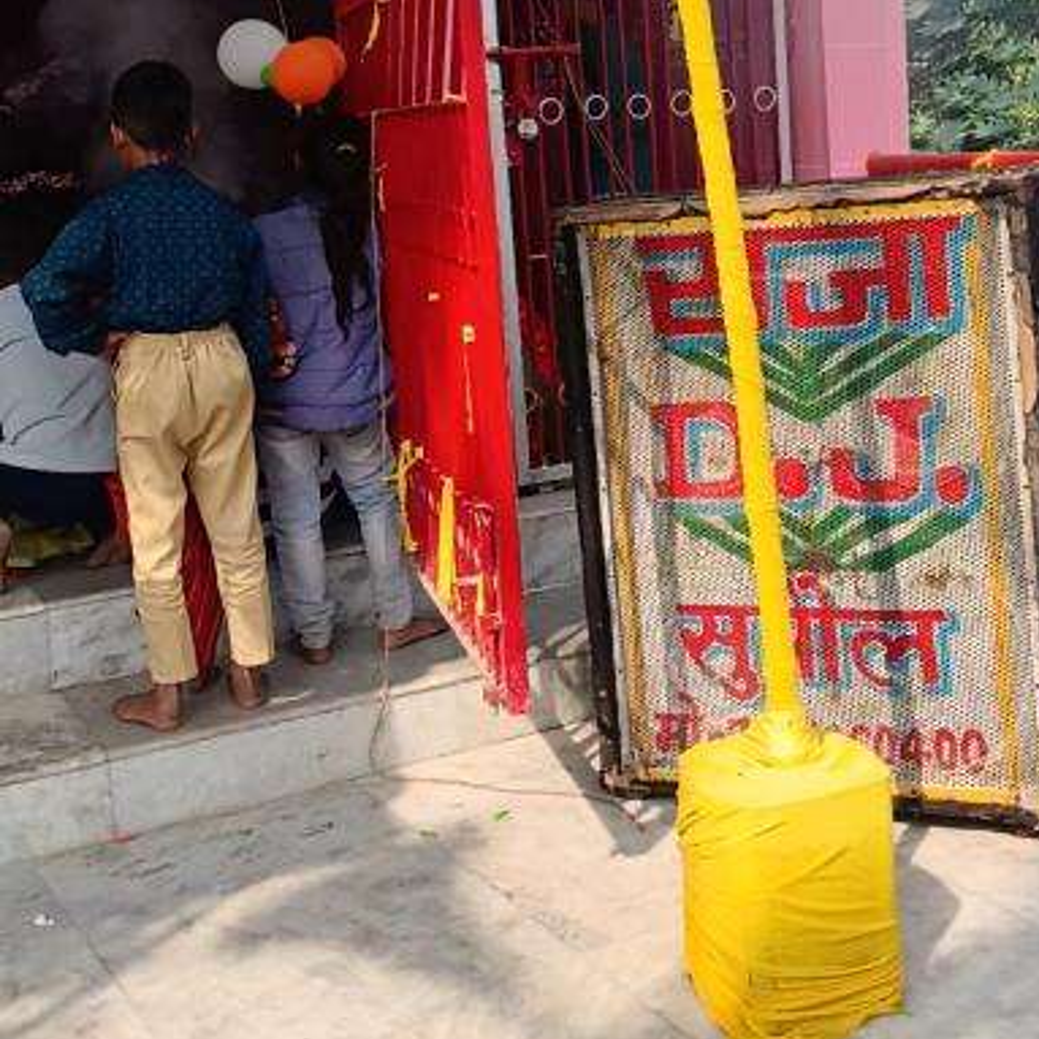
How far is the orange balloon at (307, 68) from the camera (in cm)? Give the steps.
Edges: (269, 71), (346, 71)
Real size ≈ 23.1 cm
Size in the image = 346 − 269 = 77 px
Focal length ≈ 1620 px
Distance = focal length × real size ÷ size in the image = 1620 × 23.1 ÷ 77 = 486.0 cm
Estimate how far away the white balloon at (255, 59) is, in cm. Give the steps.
Edges: (250, 18), (250, 91)
Real size ≈ 23.0 cm
Size in the image = 91 − 18 = 73 px
Distance = focal length × real size ÷ size in the image = 1620 × 23.0 ÷ 73 = 510.4 cm
